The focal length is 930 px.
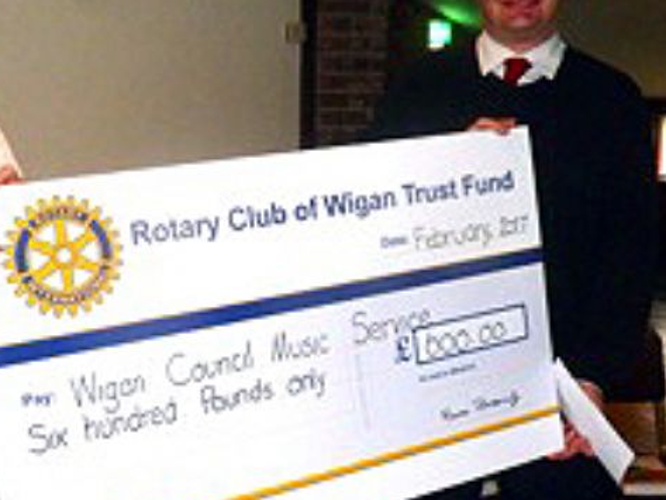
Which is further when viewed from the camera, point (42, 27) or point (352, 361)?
point (42, 27)

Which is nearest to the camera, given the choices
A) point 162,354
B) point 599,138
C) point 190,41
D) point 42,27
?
point 162,354

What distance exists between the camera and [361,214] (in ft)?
5.41

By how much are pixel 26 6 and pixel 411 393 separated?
8.66ft

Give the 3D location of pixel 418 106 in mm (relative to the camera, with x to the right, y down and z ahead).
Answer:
(175, -294, 1898)

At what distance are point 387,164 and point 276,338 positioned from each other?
38 cm

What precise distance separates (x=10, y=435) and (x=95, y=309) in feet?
0.72

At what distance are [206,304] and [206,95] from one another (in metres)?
3.12

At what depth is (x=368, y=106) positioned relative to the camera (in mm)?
5206

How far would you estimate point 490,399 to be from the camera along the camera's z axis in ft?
5.87

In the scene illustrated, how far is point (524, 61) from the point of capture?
181cm

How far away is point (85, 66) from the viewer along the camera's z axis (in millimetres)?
3874

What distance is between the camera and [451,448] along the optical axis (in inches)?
69.0

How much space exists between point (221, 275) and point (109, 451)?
33 centimetres

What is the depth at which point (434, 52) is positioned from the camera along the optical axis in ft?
6.42

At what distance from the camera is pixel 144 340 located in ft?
4.72

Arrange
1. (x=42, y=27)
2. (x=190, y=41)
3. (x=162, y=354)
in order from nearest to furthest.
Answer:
(x=162, y=354)
(x=42, y=27)
(x=190, y=41)

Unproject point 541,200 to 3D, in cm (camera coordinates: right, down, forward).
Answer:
(41, -10, 185)

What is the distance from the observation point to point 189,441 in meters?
1.48

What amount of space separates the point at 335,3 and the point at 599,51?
397cm

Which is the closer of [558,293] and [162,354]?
[162,354]

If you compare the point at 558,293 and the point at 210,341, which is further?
the point at 558,293

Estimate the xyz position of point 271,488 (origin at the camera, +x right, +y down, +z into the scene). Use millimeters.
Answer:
(-104, 395, 1555)
